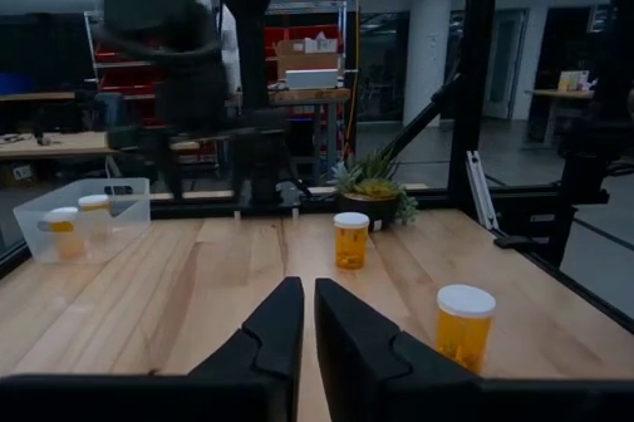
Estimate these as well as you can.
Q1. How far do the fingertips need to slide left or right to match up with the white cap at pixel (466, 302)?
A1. right by 14.6 centimetres

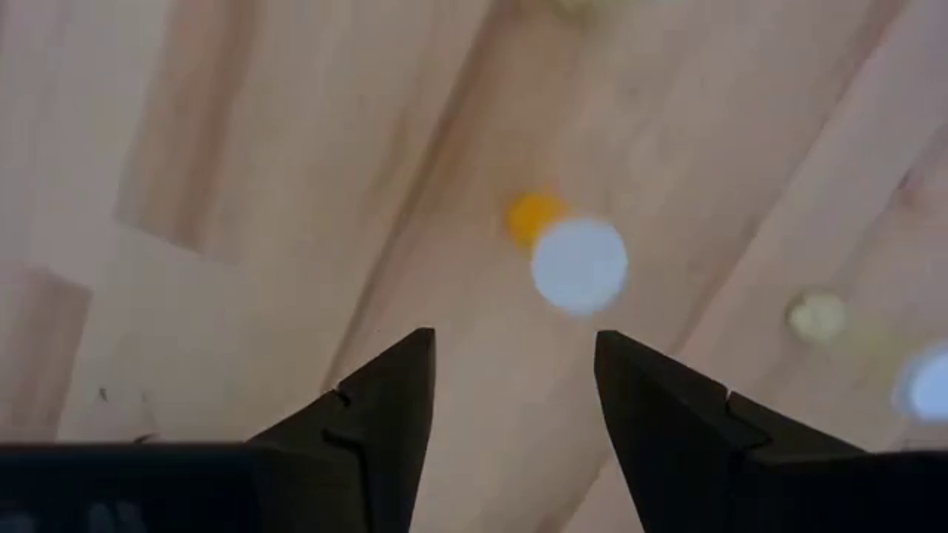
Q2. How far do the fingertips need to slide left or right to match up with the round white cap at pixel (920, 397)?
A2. right by 23.1 centimetres

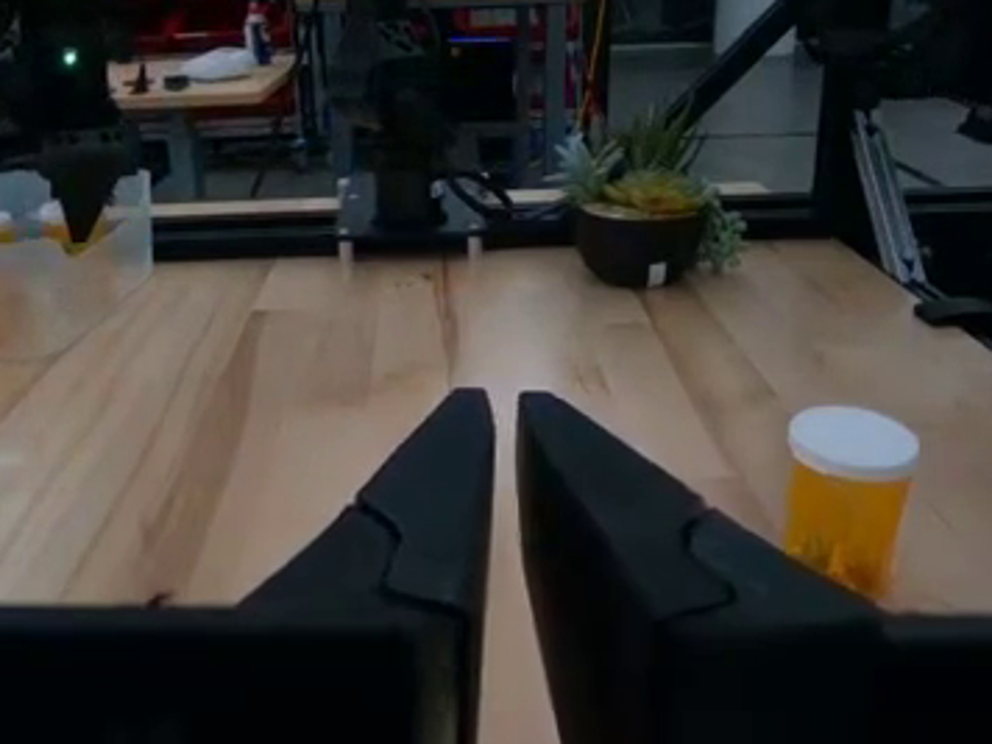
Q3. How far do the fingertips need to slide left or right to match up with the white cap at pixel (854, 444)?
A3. right by 14.6 centimetres

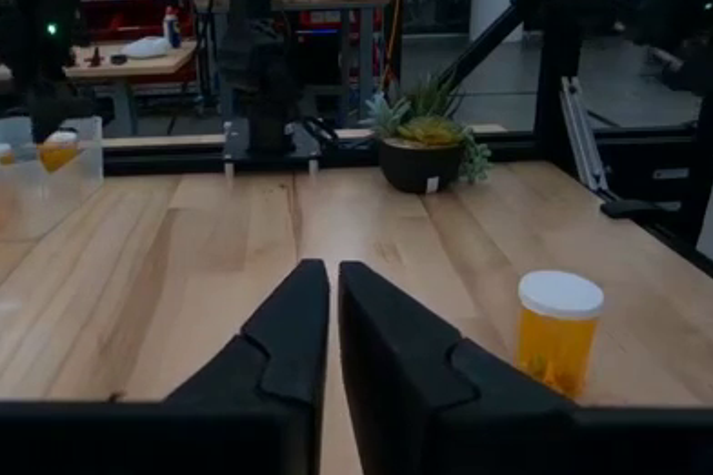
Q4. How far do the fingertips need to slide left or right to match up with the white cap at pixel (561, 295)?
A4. right by 14.6 centimetres

